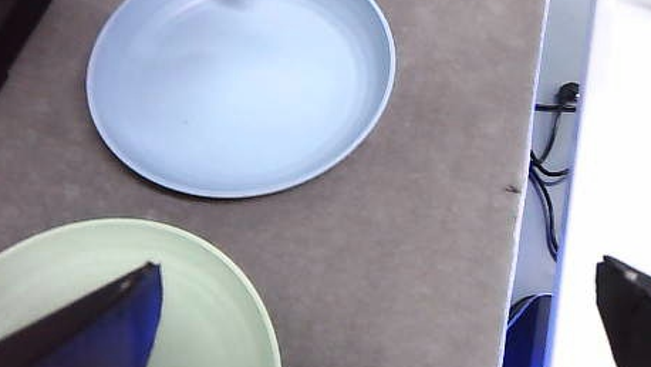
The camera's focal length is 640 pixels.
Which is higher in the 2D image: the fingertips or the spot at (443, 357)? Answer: the fingertips
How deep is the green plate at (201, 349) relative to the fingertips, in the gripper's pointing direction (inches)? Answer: 6.9 inches
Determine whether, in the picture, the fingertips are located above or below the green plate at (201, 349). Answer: above
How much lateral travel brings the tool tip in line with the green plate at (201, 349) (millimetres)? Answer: left: 97 millimetres
